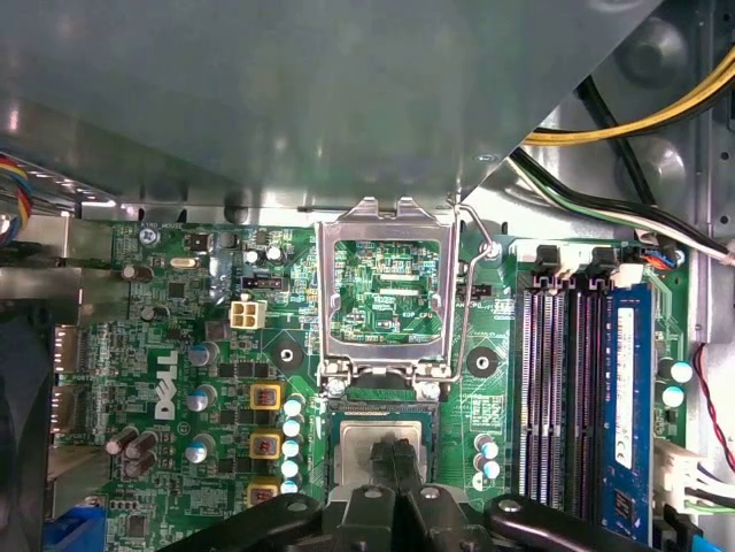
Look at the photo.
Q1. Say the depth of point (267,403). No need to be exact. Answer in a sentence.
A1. The camera is 17 cm from point (267,403).

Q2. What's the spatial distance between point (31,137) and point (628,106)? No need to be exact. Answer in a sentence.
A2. That's roughly 21 cm.

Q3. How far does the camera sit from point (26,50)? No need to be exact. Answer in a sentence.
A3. Point (26,50) sits about 7 cm away.

